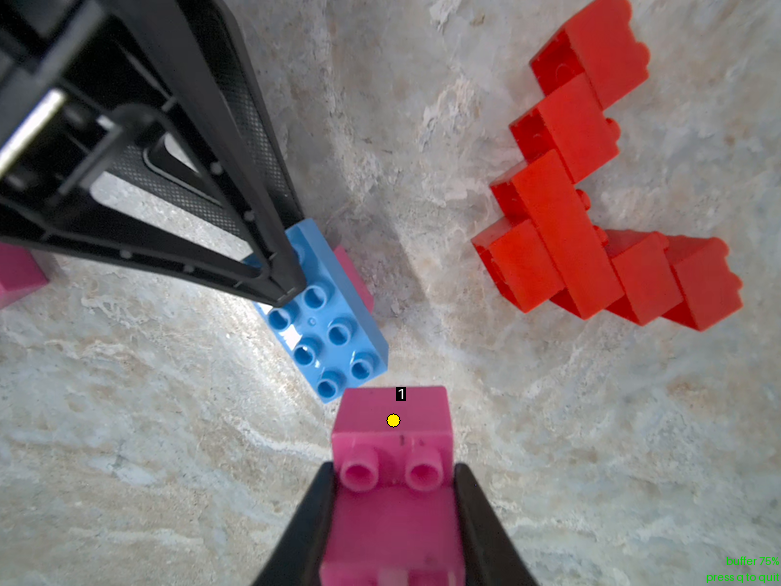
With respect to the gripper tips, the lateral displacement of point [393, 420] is 0.003 m to the left.
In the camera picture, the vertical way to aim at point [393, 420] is up.
